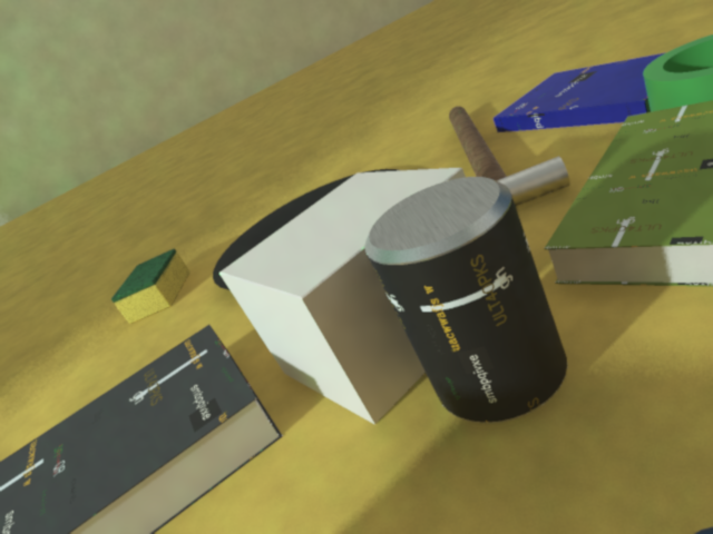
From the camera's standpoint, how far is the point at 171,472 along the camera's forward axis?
31.3 centimetres

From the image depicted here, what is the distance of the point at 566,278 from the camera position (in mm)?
345

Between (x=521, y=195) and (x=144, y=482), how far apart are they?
13.90 inches

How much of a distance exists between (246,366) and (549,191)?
294 mm

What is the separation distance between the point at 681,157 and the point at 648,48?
0.401m

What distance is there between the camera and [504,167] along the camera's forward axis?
1.809 feet

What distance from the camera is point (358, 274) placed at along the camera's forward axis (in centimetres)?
29.2

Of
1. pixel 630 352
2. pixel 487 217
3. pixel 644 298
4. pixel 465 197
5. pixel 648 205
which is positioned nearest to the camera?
pixel 487 217

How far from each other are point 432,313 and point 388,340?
0.073 m

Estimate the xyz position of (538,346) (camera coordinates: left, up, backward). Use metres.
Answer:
(-0.087, -0.038, -0.255)

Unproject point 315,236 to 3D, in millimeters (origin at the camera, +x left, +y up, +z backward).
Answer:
(26, 19, -338)

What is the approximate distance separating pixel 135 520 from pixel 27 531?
0.064 meters

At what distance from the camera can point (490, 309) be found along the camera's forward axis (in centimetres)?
23.8

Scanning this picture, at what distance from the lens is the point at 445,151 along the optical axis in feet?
2.216

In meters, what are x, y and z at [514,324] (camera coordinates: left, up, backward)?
(-0.072, -0.026, -0.244)

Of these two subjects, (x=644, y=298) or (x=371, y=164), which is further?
(x=371, y=164)

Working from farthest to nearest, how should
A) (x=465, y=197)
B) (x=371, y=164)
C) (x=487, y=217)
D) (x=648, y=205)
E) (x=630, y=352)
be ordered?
(x=371, y=164) > (x=648, y=205) > (x=630, y=352) > (x=465, y=197) > (x=487, y=217)

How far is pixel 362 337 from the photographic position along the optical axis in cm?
29.9

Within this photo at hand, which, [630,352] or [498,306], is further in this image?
[630,352]

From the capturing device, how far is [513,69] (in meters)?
0.881

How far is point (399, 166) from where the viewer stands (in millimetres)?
706

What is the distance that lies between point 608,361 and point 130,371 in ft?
1.430

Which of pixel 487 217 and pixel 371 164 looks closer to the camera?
pixel 487 217
